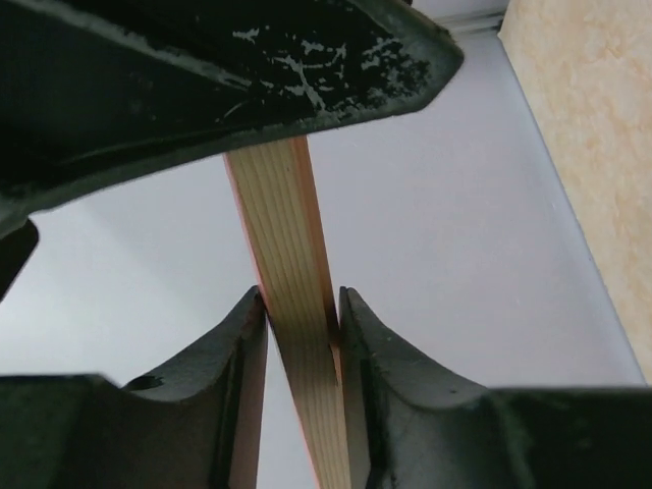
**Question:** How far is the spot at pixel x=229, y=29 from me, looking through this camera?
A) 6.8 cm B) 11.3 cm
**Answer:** A

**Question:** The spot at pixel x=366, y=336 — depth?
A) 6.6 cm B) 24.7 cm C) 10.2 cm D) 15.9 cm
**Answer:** C

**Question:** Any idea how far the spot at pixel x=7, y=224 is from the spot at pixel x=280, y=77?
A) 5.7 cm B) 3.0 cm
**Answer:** A

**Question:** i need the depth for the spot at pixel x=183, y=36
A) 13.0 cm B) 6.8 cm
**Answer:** B

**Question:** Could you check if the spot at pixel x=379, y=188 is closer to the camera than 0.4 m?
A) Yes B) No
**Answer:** B

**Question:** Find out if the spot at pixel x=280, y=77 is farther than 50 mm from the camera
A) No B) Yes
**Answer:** B

